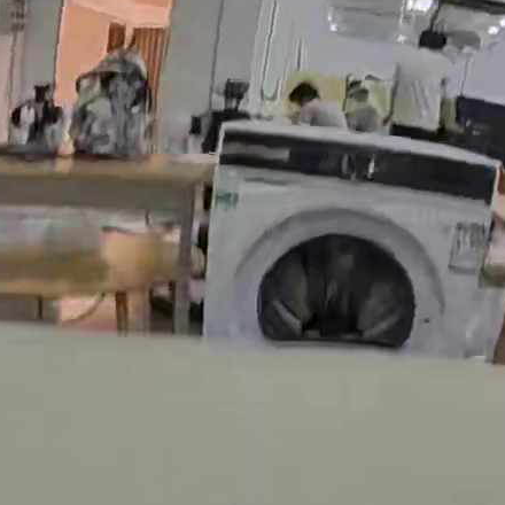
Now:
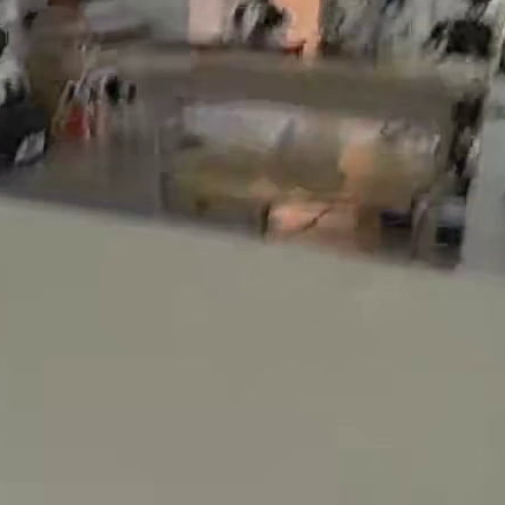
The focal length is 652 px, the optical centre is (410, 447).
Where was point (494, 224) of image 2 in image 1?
[229, 298]
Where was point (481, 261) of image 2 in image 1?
[221, 330]
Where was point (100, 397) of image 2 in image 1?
out of view
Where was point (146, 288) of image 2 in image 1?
out of view
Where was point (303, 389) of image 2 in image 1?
[25, 436]
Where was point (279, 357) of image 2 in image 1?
[9, 415]
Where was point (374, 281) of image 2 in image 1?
[97, 351]
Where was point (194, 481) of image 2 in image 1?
out of view
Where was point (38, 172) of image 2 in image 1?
out of view
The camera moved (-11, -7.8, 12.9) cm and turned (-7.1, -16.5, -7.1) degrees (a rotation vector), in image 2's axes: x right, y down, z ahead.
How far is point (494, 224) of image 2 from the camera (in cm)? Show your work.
In image 1: (229, 298)
Lens distortion: too large to triangulate
Depth ≈ 126.0 cm
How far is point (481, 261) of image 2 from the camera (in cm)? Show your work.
In image 1: (221, 330)
Lens distortion: too large to triangulate
Depth ≈ 130.5 cm
